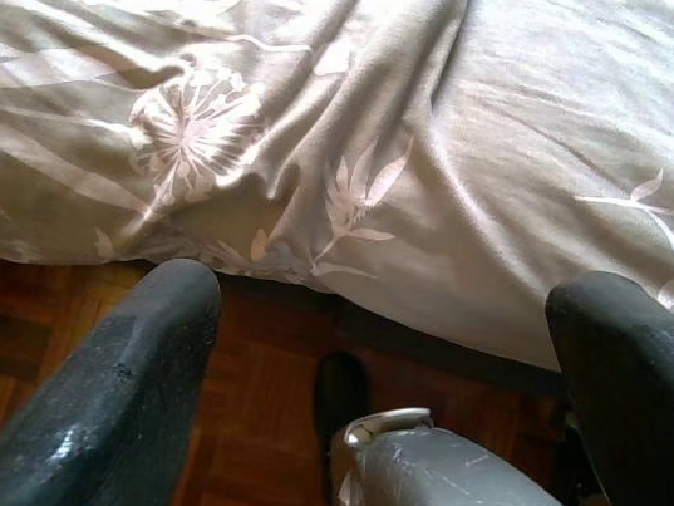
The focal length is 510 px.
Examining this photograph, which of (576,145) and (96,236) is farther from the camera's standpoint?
(96,236)

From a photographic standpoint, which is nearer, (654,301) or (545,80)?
(654,301)

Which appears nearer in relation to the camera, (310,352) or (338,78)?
(338,78)

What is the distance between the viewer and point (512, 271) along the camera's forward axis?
0.277 metres

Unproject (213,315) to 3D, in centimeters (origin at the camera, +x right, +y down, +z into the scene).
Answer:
(-2.4, 1.2, 9.8)

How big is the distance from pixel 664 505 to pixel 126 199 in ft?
0.936

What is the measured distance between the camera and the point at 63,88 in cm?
27.9

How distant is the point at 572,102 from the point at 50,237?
0.334m

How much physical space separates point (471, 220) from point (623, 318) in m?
0.196

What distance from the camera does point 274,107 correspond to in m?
0.269

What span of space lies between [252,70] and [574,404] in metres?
0.237

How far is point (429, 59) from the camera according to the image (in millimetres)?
272

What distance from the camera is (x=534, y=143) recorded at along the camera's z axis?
27.1cm

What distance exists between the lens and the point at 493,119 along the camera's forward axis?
0.273m

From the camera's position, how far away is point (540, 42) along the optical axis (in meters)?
0.281

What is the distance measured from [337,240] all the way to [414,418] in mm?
198

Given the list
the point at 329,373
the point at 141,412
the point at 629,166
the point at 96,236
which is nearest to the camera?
the point at 141,412

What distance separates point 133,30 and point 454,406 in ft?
1.962

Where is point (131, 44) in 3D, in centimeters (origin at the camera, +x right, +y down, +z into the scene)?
(-11.2, -11.3, 27.8)

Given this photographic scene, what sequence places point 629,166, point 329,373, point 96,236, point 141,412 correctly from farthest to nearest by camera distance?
1. point 329,373
2. point 96,236
3. point 629,166
4. point 141,412

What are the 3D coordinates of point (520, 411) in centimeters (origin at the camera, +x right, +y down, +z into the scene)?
(25.3, 22.0, 69.2)

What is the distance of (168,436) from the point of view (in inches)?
2.92

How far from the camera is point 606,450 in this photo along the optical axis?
8.1 centimetres
